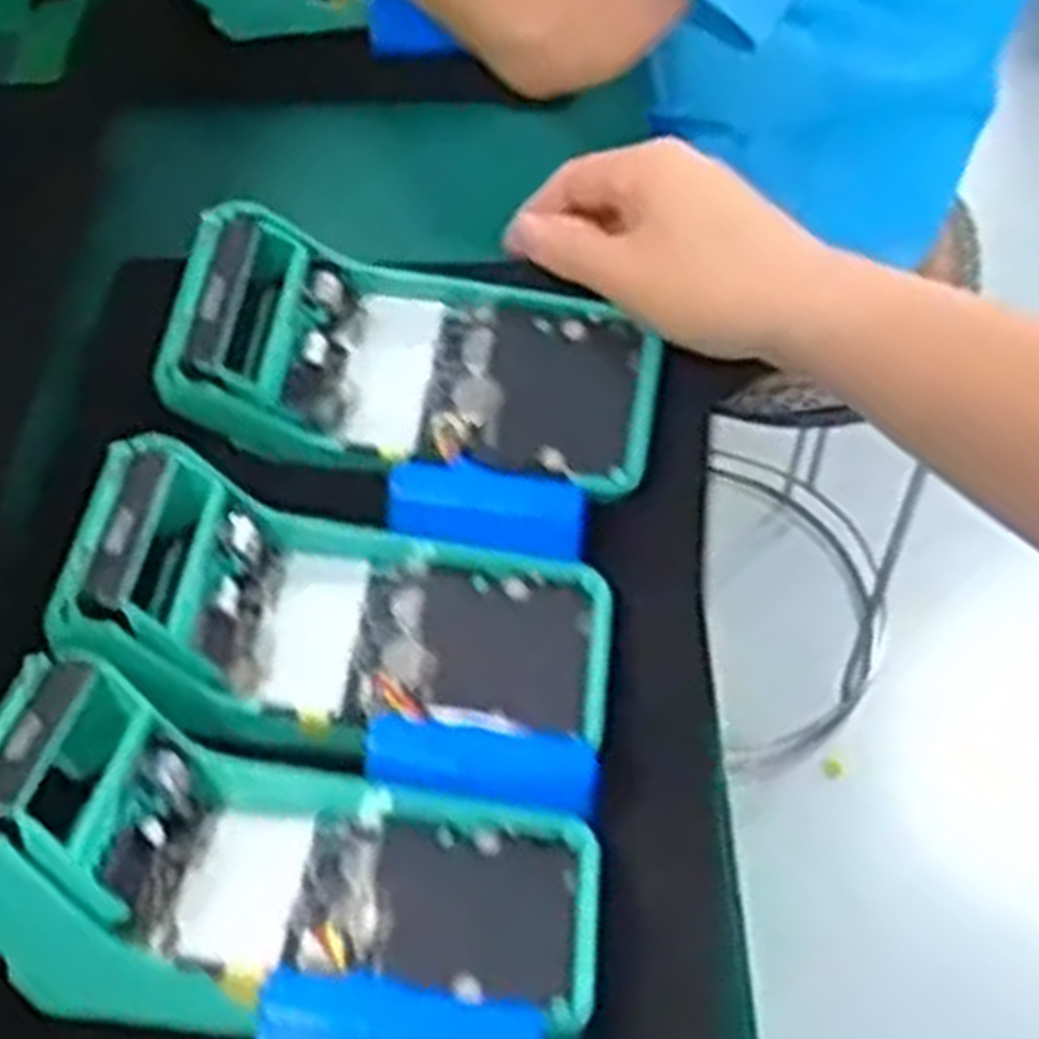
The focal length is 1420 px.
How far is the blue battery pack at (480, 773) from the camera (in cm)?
42.1
